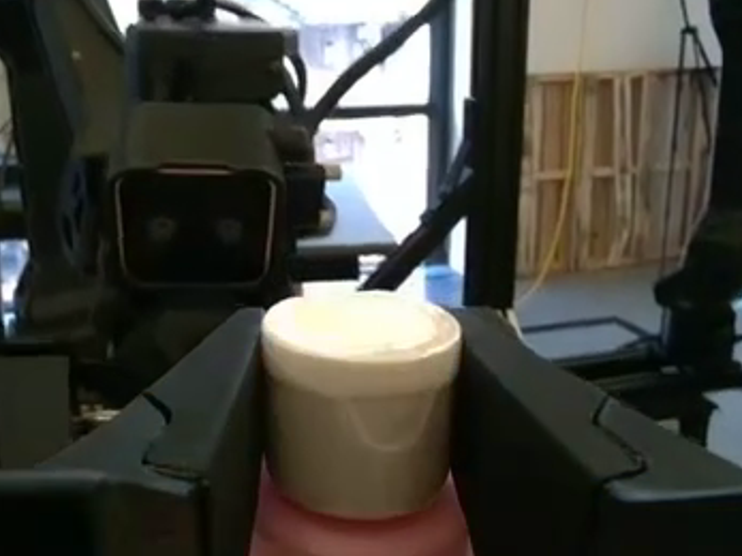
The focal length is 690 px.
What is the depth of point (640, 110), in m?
3.38
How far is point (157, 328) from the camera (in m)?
0.20
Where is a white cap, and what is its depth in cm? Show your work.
Position in the image: (360, 343)
Endpoints: (264, 348), (461, 339)
Apparent size = √((461 − 264)² + (348 − 339)²) = 197 px
Real size ≈ 2.6 cm
Depth = focal length × real size / apparent size = 690 × 2.6 / 197 = 9.1 cm
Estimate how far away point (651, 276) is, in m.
3.39
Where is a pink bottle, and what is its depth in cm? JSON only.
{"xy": [317, 554], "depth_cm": 8.5}
